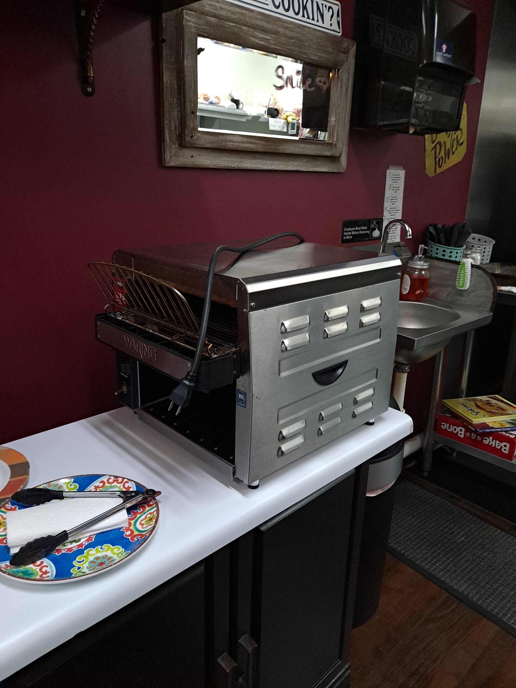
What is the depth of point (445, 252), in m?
1.852
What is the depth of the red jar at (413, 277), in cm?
183.3
